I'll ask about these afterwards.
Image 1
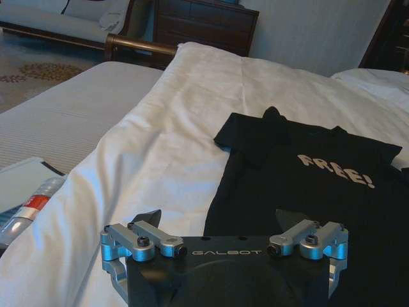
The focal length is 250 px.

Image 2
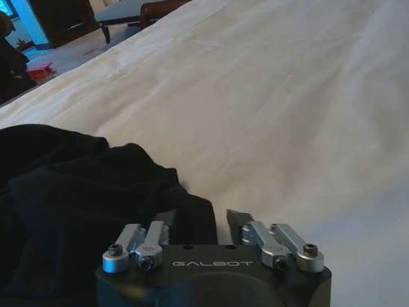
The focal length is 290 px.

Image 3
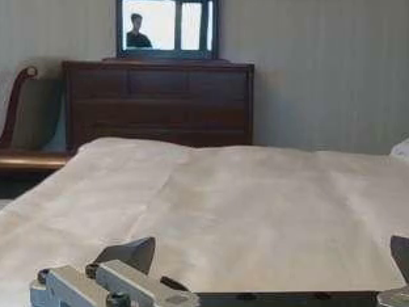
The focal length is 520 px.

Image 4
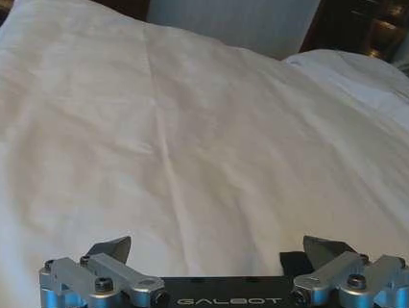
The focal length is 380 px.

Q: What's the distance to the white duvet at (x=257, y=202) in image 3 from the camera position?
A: 39.4 in.
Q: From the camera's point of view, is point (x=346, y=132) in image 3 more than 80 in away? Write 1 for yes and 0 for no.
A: 1
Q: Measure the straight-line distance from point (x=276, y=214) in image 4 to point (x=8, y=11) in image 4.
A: 46.8 in.
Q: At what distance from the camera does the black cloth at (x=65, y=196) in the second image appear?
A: 8.5 in.
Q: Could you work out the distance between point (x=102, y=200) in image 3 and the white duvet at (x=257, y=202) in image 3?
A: 11.6 in.
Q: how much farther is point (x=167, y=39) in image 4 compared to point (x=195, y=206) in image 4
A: 26.9 in.
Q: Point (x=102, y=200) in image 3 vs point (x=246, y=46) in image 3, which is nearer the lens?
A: Point (x=102, y=200) in image 3.
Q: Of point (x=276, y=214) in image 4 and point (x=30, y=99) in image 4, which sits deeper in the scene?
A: Point (x=30, y=99) in image 4.
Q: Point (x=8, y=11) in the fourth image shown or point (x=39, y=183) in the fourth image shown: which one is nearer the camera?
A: Point (x=39, y=183) in the fourth image shown.
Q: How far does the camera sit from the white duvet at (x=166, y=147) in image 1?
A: 19.3 in.
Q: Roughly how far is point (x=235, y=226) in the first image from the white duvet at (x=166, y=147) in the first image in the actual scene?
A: 8.5 in.
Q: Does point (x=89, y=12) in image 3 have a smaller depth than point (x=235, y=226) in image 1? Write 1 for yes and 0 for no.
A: 0
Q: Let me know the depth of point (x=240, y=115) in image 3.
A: 124.1 in.
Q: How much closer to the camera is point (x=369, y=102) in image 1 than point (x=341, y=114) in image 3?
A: 98.6 in.
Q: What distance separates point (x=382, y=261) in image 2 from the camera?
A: 7.7 in.
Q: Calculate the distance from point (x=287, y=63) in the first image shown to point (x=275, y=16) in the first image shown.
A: 23.9 in.
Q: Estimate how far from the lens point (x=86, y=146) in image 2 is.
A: 14.2 in.
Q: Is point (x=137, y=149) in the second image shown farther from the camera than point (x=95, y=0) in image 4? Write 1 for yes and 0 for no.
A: 0
